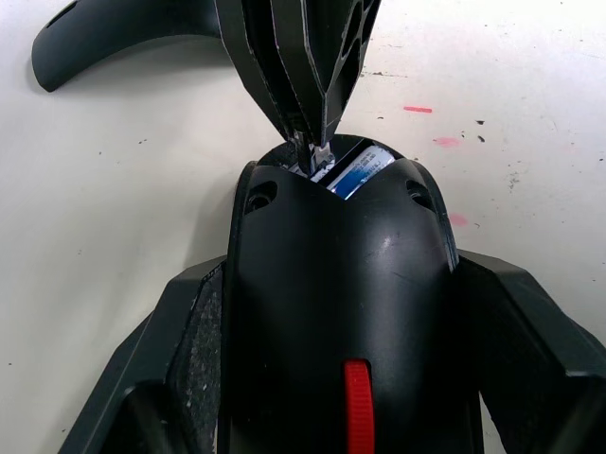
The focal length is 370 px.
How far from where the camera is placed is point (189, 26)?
0.151 metres

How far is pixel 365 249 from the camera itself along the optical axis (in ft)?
0.279

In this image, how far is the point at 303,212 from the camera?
0.295 feet

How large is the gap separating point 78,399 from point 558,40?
9.32 inches

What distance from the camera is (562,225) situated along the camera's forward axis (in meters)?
0.120

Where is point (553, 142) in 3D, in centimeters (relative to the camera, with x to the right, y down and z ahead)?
(9.5, -3.2, 14.0)

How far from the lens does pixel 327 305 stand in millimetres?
78

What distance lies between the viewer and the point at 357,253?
0.084 meters

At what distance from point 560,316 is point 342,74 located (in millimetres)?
64

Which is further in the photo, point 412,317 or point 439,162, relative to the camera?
point 439,162

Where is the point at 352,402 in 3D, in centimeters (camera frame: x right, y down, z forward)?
(0.9, 3.1, 6.5)

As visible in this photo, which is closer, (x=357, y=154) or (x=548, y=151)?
(x=357, y=154)

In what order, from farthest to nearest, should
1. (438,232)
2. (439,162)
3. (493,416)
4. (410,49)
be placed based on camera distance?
(410,49) > (439,162) > (438,232) > (493,416)

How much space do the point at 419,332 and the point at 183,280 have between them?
49 millimetres

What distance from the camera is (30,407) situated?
0.094 m

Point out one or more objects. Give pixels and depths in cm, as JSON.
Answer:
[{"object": "smooth mouse cover", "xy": [113, 39], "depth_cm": 15.3}]

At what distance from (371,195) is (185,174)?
0.074 m

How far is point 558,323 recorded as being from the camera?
5.9cm
